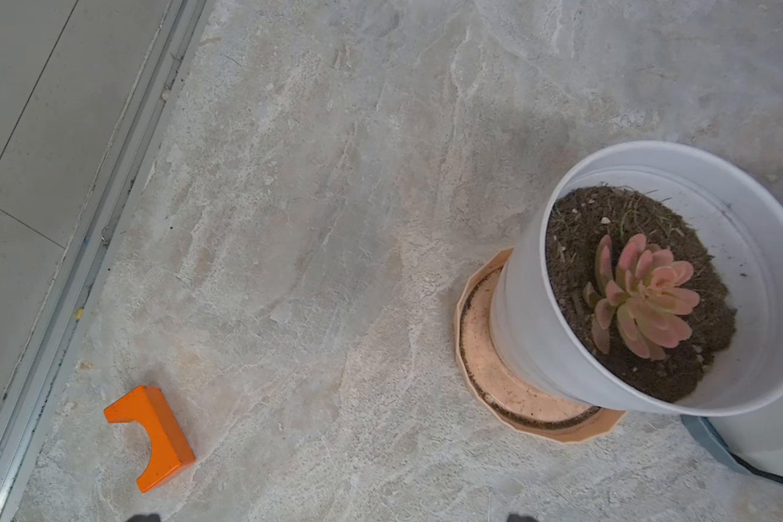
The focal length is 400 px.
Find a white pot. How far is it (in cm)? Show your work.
Position in the image: (747, 230)
Opposite edges: (649, 411), (669, 143)
Apparent size = √((669 − 649)² + (411 − 143)²) = 269 px
Actual size ≈ 13.5 cm
Distance from the camera = focal length × actual size ÷ apparent size = 400 × 13.5 ÷ 269 = 20.1 cm
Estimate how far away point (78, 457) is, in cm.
28.6
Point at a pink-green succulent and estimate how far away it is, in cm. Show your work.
Position in the image: (640, 294)
Opposite edges: (634, 353), (648, 244)
Apparent size = √((648 − 634)² + (353 − 244)²) = 110 px
Actual size ≈ 5.6 cm
Distance from the camera = focal length × actual size ÷ apparent size = 400 × 5.6 ÷ 110 = 20.4 cm
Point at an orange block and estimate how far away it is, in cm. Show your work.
Position in the image: (141, 406)
Opposite edges: (127, 394), (169, 477)
Apparent size = √((169 − 127)² + (477 − 394)²) = 93 px
Actual size ≈ 5.9 cm
Distance from the camera = focal length × actual size ÷ apparent size = 400 × 5.9 ÷ 93 = 25.4 cm
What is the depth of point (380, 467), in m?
0.284
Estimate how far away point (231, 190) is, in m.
0.339
